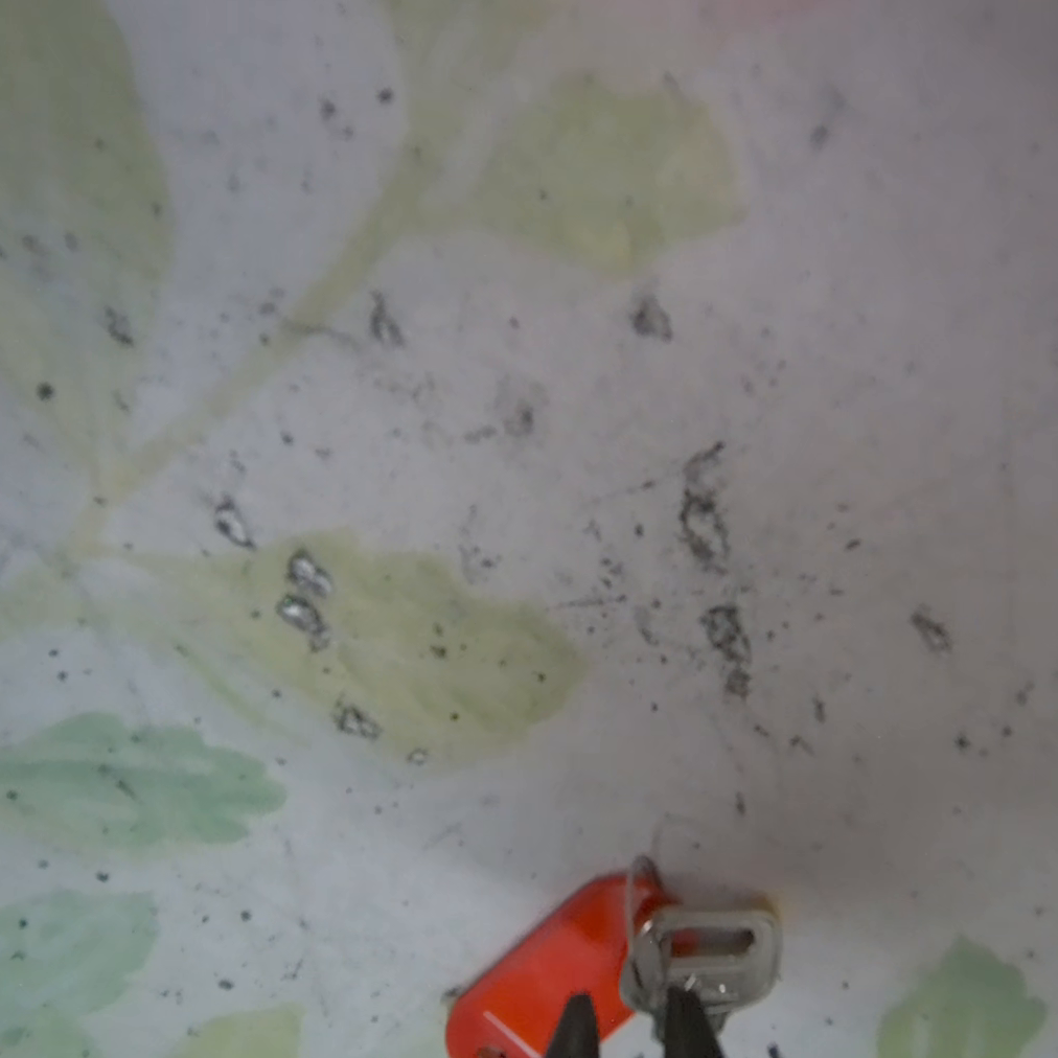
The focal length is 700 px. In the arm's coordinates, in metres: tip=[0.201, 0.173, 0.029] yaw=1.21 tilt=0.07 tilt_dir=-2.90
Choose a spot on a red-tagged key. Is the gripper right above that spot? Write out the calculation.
Red-tagged key: pixel (570, 957)
Spot straight below the gripper: (625, 950)
Error right in the picture ≈ -0.008 m
Error up in the picture ≈ -0.004 m
Picture right, in the arm's axes = (cos(yaw), sin(yaw)) = (cos(1.21), sin(1.21)) = (0.353, 0.936)
Picture up, in the arm's axes = (-sin(yaw), cos(yaw)) = (-0.936, 0.353)
Move = error right · picture right + error up · picture up = -0.008 · (0.353, 0.936) + (-0.004) · (-0.936, 0.353) = (0.001, -0.009) m
Target = tip + move = (0.201, 0.173) + (0.001, -0.009) = (0.202, 0.164) m
Length of the move = √(0.001² + (-0.009)²) = 0.009 m
Lined up (within 0.02 m)? 0.009 < 0.02, so yes
